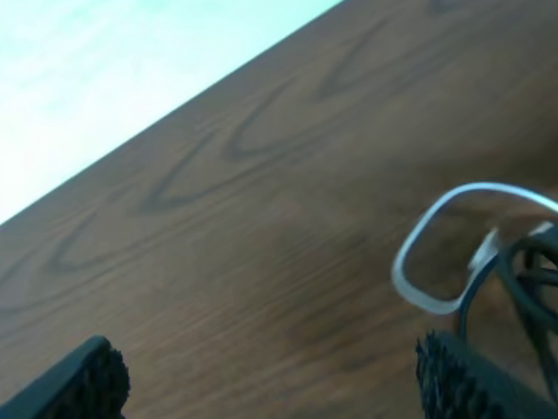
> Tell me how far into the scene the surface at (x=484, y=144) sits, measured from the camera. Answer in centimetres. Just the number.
37.2
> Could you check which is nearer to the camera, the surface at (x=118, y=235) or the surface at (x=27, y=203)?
surface at (x=118, y=235)
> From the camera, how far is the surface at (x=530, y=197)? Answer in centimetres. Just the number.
33.8
